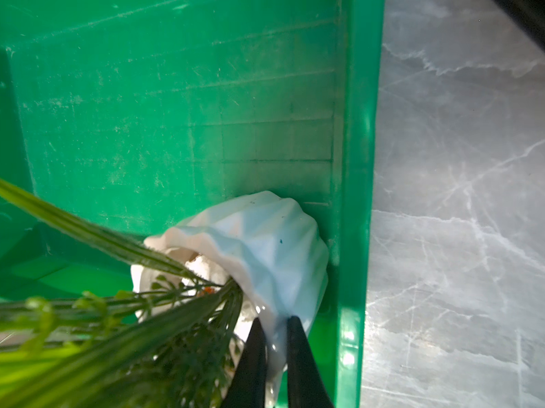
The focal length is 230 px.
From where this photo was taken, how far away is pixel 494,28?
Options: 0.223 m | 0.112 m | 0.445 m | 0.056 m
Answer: 0.112 m
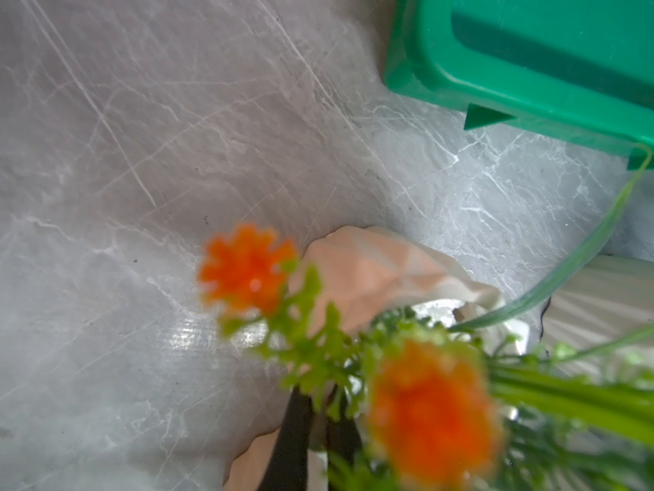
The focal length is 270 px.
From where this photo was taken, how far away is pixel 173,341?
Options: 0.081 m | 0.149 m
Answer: 0.149 m
